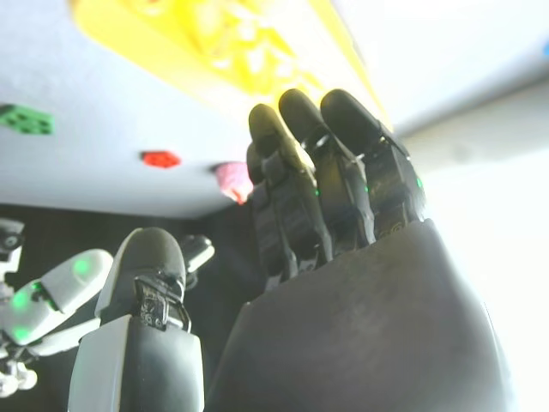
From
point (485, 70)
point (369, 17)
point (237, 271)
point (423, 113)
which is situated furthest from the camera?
point (237, 271)

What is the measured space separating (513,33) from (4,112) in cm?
47.2

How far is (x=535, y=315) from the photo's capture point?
1.105ft

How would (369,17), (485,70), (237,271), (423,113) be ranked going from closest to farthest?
(369,17)
(485,70)
(423,113)
(237,271)

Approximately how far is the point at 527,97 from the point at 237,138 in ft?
1.17

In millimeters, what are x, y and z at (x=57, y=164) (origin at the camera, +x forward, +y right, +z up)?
(380, -323, 69)

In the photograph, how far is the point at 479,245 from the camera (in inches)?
14.56

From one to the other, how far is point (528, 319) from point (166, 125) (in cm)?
50.0

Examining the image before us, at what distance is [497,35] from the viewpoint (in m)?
0.23

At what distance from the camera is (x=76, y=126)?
30.1cm

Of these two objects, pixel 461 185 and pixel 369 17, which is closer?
pixel 369 17

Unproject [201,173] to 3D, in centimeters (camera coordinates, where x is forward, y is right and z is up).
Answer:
(47.3, -15.3, 6.8)

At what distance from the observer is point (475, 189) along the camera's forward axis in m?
0.36

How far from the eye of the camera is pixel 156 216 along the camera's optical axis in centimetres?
70.8

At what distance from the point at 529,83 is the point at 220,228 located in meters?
0.63

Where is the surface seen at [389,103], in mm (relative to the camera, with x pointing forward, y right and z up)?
(322, 115, 128)

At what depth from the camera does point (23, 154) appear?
343 millimetres

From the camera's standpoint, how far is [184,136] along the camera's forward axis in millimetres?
347

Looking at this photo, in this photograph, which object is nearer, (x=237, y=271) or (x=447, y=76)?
(x=447, y=76)

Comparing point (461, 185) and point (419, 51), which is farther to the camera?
point (461, 185)

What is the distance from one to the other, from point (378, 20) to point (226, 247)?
577mm

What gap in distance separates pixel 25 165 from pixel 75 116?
16.9 cm

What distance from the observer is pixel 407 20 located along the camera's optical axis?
210 millimetres
